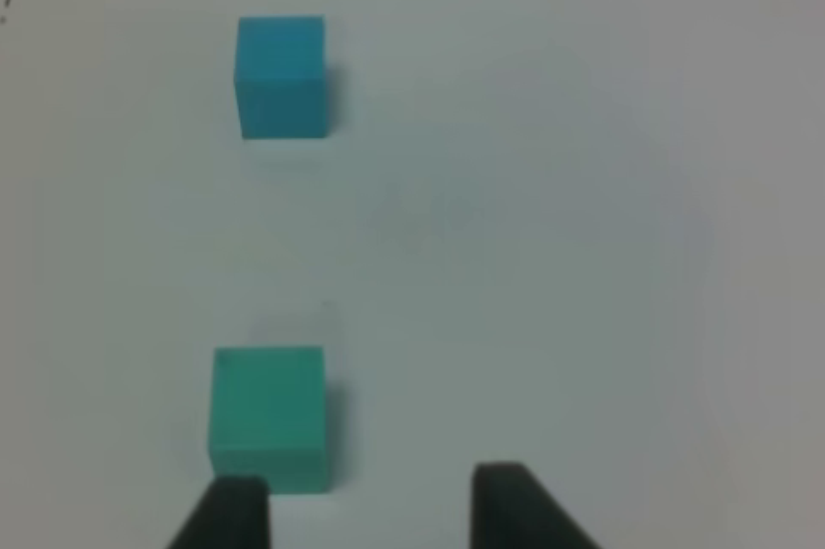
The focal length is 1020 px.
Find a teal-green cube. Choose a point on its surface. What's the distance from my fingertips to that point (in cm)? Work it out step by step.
Where the fingertips would meet: pixel (358, 529), depth ≈ 12.0 cm
Teal-green cube: pixel (268, 418), depth ≈ 35.2 cm
Ahead = object depth - fingertip depth = 35.2 - 12.0 = 23.2 cm
Right of the fingertips ≈ -2.2 cm
Down from the fingertips ≈ 2.2 cm
Total distance = √(ahead² + right² + down²) = √(23.2² + (-2.2)² + 2.2²) = 23.4 cm
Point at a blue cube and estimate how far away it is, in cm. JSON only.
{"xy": [283, 77], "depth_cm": 45.2}
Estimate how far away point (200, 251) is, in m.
0.45
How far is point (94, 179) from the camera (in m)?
0.47
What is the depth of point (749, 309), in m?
0.42
